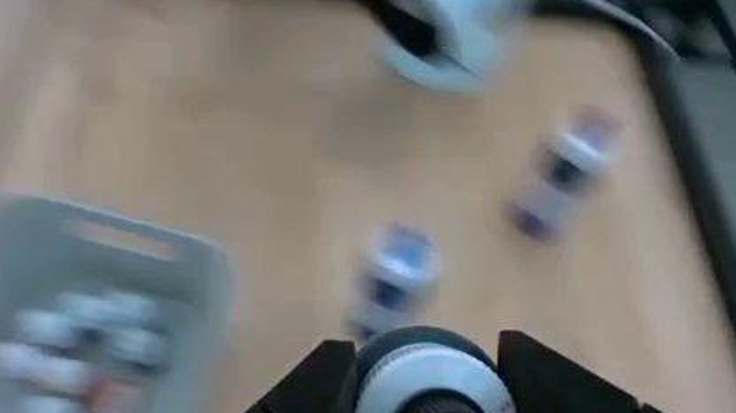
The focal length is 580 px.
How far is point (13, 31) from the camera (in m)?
0.450
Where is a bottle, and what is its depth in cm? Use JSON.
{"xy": [576, 157], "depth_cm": 34.8}
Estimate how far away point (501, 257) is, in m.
0.405
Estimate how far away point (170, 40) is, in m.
0.468
